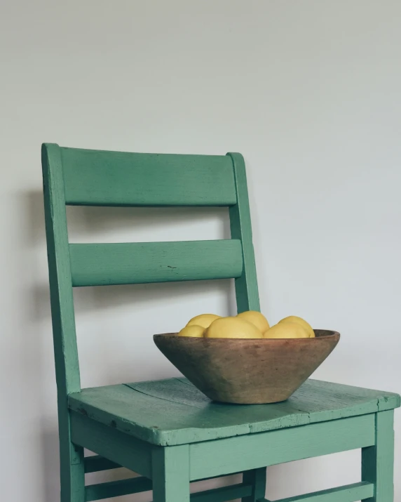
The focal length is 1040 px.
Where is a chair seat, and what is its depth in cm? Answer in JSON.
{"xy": [217, 420], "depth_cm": 134.4}
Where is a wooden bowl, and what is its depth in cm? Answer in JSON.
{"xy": [247, 364], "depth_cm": 136.4}
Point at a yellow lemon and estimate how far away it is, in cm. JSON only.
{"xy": [232, 329], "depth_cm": 137.7}
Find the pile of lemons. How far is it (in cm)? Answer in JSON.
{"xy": [245, 327], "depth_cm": 138.5}
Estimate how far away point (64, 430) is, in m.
1.536
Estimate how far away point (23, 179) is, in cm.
178.2
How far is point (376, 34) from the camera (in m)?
1.961
